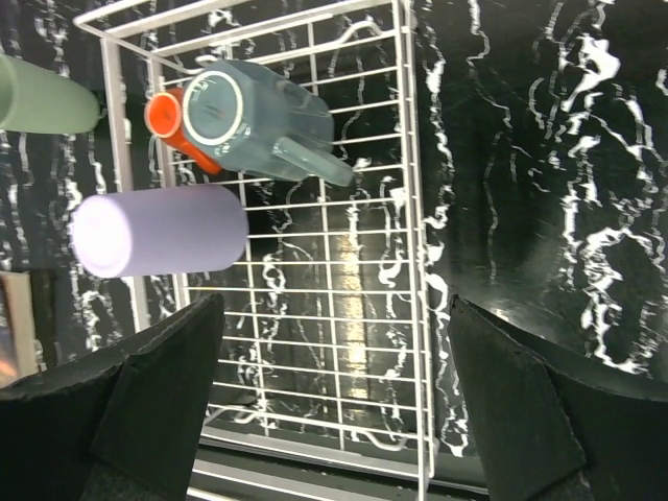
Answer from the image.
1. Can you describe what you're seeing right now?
I'm looking down between my two dark gripper fingers at a white wire rack holding a few cups, on a black surface with white marble-like veins.
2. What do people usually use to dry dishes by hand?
A dish towel
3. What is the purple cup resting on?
The purple cup is resting on the white wire rack.
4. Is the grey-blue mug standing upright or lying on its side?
Lying on its side
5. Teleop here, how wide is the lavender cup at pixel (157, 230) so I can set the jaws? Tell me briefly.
To grasp the lavender cup at pixel (157, 230), the gripper must open about 0.069 m.
